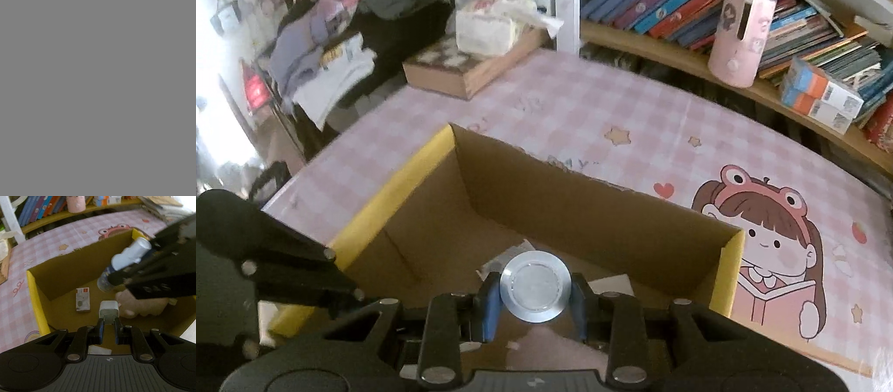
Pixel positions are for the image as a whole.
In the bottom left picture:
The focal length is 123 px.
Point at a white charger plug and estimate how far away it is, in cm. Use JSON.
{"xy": [109, 309], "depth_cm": 13.8}
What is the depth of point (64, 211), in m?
0.498
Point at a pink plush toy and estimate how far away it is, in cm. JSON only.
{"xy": [143, 306], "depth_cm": 21.6}
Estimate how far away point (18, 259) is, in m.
0.369
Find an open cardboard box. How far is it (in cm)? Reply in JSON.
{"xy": [34, 286], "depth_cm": 17.9}
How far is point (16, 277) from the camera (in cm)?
32.4
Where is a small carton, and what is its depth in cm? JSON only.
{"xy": [82, 300], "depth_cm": 26.7}
